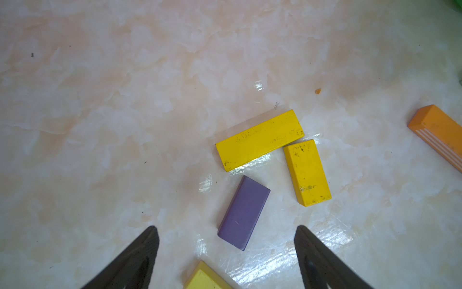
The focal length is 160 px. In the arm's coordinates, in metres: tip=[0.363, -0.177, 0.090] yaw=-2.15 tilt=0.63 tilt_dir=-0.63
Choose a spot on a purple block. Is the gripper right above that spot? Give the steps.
Purple block: pixel (243, 212)
Going straight down, the gripper lands at: (225, 205)
Error right in the image ≈ 0.017 m
Error up in the image ≈ -0.004 m
Image right, in the arm's axes = (cos(yaw), sin(yaw)) = (cos(-2.15), sin(-2.15)) = (-0.547, -0.837)
Image up, in the arm's axes = (-sin(yaw), cos(yaw)) = (0.837, -0.547)
Move = error right × image right + error up × image up = 0.017 × (-0.547, -0.837) + (-0.004) × (0.837, -0.547) = (-0.013, -0.012) m
Target = tip + move = (0.363, -0.177) + (-0.013, -0.012) = (0.350, -0.189) m
Length of the move = √((-0.013)² + (-0.012)²) = 0.018 m
Lined up (within 0.02 m)? 0.018 < 0.02, so yes
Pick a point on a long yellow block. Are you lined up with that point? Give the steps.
Long yellow block: pixel (259, 140)
Going straight down, the gripper lands at: (225, 205)
Error right in the image ≈ 0.035 m
Error up in the image ≈ 0.063 m
Image right, in the arm's axes = (cos(yaw), sin(yaw)) = (cos(-2.15), sin(-2.15)) = (-0.547, -0.837)
Image up, in the arm's axes = (-sin(yaw), cos(yaw)) = (0.837, -0.547)
Move = error right × image right + error up × image up = 0.035 × (-0.547, -0.837) + 0.063 × (0.837, -0.547) = (0.034, -0.064) m
Target = tip + move = (0.363, -0.177) + (0.034, -0.064) = (0.397, -0.241) m
Length of the move = √(0.034² + (-0.064)²) = 0.072 m
Lined up (within 0.02 m)? 0.072 ≥ 0.02, so no
